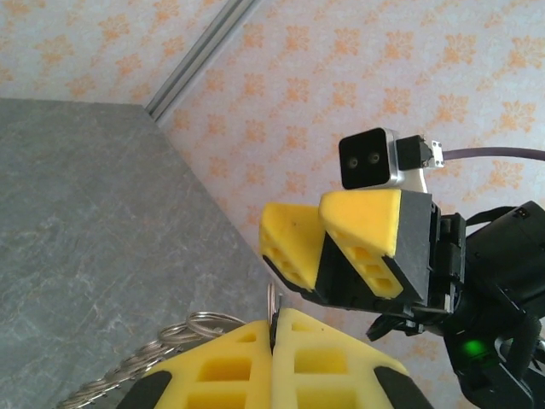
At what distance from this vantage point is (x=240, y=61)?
694 mm

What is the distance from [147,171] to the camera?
24.86 inches

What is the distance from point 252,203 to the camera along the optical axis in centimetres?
75.8

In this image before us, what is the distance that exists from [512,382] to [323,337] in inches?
9.57

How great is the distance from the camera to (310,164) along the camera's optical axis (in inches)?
27.07

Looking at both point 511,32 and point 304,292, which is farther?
point 511,32

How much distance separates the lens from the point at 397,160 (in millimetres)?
234

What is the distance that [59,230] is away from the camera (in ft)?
1.42

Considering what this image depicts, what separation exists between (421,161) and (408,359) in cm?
60.5

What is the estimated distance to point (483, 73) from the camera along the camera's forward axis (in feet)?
1.79

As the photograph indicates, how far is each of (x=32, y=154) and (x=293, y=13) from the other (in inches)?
19.96

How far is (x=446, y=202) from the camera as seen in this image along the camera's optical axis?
608 millimetres

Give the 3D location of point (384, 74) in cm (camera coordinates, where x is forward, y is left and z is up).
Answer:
(60.0, -20.0, 23.2)

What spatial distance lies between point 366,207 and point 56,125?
0.56 m

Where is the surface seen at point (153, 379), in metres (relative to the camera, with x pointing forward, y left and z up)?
(0.061, 0.022, -0.032)

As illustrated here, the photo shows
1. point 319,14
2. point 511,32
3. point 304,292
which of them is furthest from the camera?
point 319,14

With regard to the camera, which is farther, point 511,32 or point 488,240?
point 511,32

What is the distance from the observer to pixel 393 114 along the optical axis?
60.9cm

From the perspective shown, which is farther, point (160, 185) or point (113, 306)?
point (160, 185)

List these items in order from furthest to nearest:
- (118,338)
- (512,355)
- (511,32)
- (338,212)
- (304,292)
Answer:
(511,32)
(118,338)
(512,355)
(304,292)
(338,212)

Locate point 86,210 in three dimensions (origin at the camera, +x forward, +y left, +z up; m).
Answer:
(0.482, 0.270, -0.009)

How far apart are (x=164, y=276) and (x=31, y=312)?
0.602 feet

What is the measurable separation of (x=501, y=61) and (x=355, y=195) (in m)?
0.54
